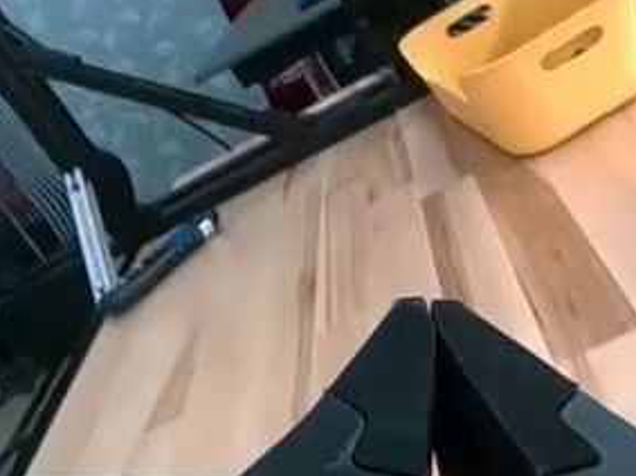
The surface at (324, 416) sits 7 centimetres from the camera.
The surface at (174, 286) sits 67 centimetres from the camera.
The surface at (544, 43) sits 45 centimetres from the camera.
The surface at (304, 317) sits 49 centimetres from the camera.
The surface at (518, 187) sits 48 centimetres from the camera.
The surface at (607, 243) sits 38 centimetres from the camera.
